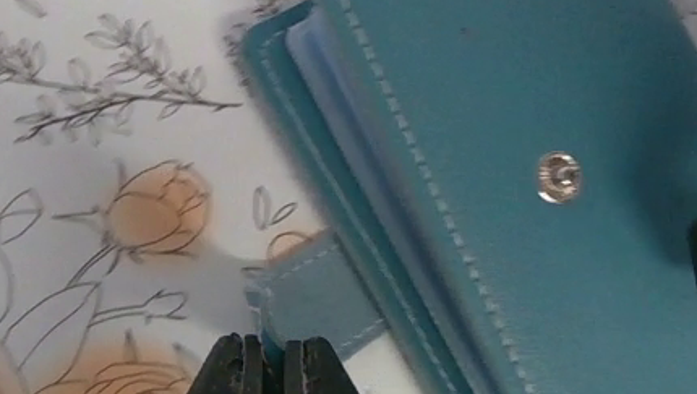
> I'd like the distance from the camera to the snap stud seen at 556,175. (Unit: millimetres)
about 122 mm
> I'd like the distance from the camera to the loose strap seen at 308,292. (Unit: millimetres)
about 133 mm
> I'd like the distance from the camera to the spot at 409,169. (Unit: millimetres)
about 112 mm
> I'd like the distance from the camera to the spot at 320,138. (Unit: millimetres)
about 130 mm
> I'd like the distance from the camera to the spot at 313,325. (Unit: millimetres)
about 133 mm
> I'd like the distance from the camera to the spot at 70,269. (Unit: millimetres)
about 122 mm
